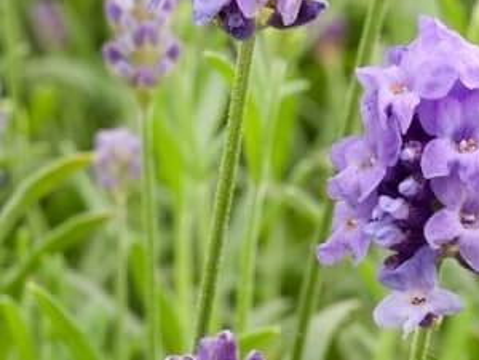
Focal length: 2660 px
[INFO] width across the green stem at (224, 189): 0.2 cm
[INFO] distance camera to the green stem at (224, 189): 31.9 cm
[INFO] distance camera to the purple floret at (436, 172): 30.4 cm
